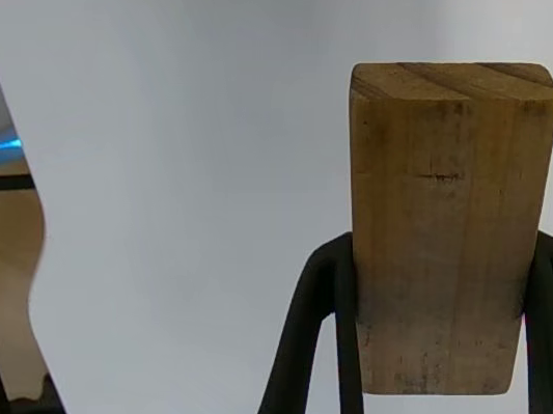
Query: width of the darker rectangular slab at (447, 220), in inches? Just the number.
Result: 1.1
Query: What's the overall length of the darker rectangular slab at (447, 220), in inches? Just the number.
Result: 2.2
